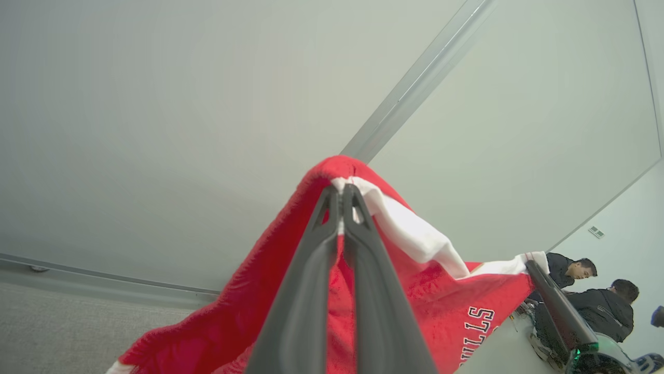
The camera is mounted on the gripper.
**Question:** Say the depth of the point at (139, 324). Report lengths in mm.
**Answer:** The point at (139, 324) sits about 303 mm away.

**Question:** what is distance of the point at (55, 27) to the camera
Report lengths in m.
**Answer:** 0.287 m.

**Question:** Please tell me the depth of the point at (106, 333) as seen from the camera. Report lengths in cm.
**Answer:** Roughly 26.1 cm from the viewpoint.

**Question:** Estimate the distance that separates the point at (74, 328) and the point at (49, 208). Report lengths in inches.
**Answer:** Around 11.0 in.

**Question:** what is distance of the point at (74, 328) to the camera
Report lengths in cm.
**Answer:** About 24.4 cm from the camera.

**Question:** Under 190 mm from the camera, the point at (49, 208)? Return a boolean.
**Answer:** False

